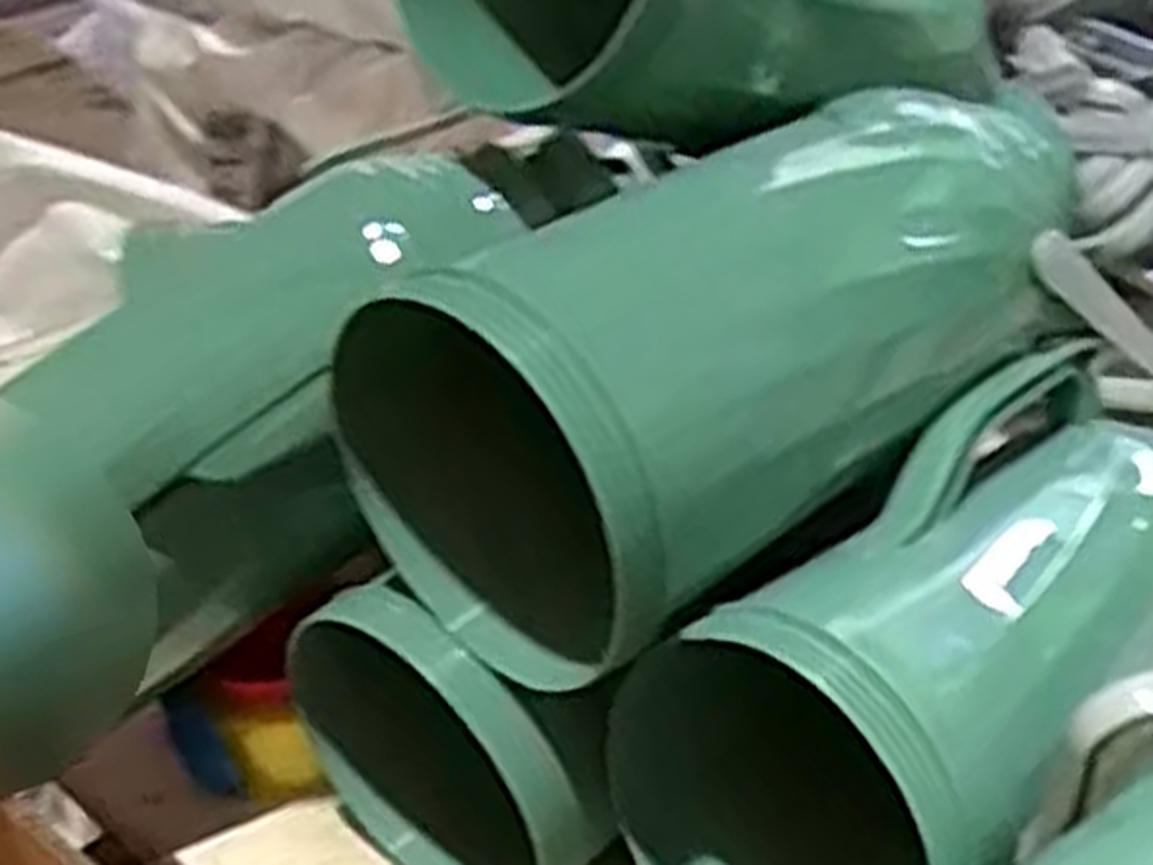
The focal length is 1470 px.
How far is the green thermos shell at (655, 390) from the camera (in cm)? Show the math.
Endpoints: (373, 532), (1074, 183)
Real span ≈ 33.0 cm
Span in the image = √((1074 − 373)² + (532 − 183)²) = 783 px
Distance = focal length × real span / span in the image = 1470 × 33.0 / 783 = 62.0 cm
